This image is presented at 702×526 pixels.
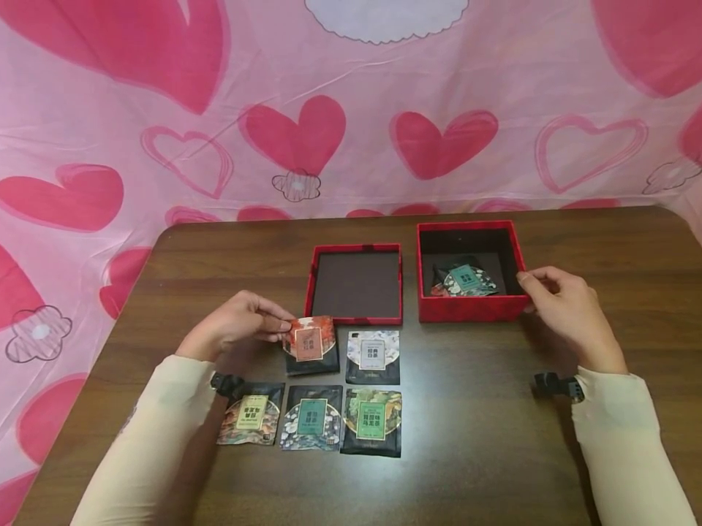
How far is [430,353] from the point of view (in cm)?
50.0

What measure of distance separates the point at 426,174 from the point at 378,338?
311 mm

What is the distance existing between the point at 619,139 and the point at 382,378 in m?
0.515

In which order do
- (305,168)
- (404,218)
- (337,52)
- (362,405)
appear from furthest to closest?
(404,218) → (305,168) → (362,405) → (337,52)

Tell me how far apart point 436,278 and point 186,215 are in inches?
20.69

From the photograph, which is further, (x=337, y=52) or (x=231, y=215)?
(x=231, y=215)

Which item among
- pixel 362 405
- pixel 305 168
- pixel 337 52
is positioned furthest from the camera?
pixel 305 168

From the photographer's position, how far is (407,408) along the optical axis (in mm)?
462

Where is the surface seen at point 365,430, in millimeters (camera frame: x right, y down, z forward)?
(19, 246, 449)

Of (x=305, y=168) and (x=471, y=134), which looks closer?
(x=471, y=134)

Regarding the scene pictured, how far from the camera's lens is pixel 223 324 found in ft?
1.406

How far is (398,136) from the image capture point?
50.4 cm

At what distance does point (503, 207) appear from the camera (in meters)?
0.631

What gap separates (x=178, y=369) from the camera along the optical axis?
394 millimetres

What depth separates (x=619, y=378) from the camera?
329mm

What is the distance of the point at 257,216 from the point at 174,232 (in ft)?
0.615

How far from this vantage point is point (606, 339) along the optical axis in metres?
0.352

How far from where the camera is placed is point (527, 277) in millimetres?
433

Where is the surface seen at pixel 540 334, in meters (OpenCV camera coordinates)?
(0.280, 0.118, 0.488)

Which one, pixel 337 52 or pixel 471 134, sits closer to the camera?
pixel 337 52

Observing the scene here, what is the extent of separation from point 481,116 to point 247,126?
0.337m

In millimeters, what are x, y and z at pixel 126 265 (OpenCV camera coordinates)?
(-429, 5, 676)

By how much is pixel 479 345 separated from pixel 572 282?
167 millimetres
